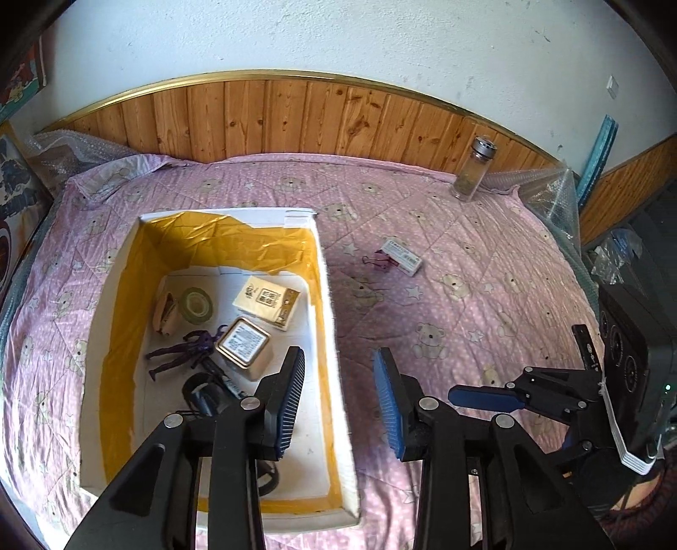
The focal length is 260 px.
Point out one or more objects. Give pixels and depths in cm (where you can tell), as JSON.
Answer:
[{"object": "pink bear-print quilt", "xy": [466, 296], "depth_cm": 41.1}, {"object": "white plaster wall", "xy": [339, 38]}]

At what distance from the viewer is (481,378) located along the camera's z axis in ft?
1.069

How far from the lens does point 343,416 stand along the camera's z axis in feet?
0.533

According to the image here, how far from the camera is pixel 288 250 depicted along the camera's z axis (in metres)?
0.334

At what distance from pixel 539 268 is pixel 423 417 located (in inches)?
26.84

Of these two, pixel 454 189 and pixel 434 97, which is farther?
pixel 454 189

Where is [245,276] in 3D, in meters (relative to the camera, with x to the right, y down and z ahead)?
(-0.135, -0.016, 0.361)

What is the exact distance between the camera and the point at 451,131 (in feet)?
1.853

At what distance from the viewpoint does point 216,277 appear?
1.145ft

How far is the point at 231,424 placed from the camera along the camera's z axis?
0.218 feet

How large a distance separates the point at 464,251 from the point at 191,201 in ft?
1.828

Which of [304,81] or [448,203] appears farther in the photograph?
[448,203]

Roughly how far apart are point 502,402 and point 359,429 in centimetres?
17.1

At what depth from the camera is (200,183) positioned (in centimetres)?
47.4

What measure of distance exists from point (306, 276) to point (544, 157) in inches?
37.06

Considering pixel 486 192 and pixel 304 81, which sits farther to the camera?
pixel 486 192

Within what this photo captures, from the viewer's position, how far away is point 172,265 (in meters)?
0.316

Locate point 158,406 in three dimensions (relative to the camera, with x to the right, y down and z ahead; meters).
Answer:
(-0.211, 0.140, 0.228)
